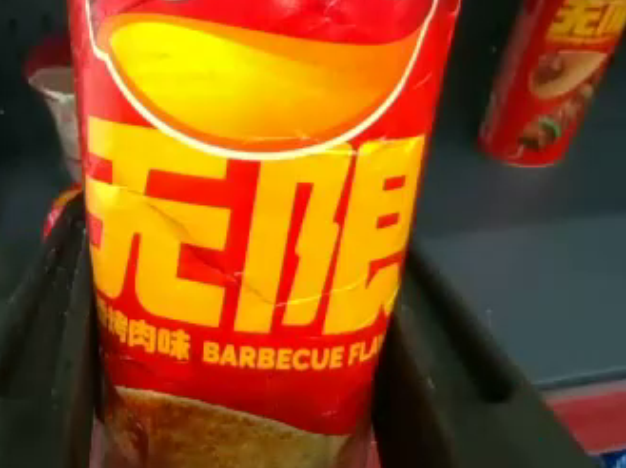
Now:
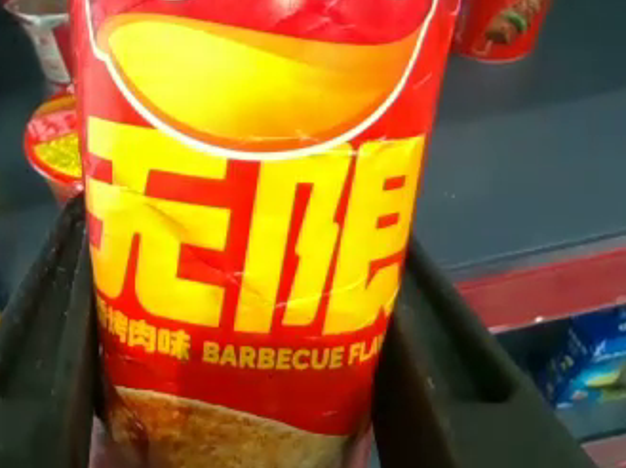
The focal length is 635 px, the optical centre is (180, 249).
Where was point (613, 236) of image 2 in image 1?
out of view
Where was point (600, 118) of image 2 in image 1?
out of view
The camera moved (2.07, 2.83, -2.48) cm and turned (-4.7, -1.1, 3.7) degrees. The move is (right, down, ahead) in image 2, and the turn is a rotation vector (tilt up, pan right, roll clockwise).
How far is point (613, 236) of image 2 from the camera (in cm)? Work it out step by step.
In image 1: out of view, so can't triangulate
Estimated depth ≈ 38.7 cm
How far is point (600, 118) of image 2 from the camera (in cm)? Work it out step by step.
In image 1: out of view, so can't triangulate
Estimated depth ≈ 45.6 cm
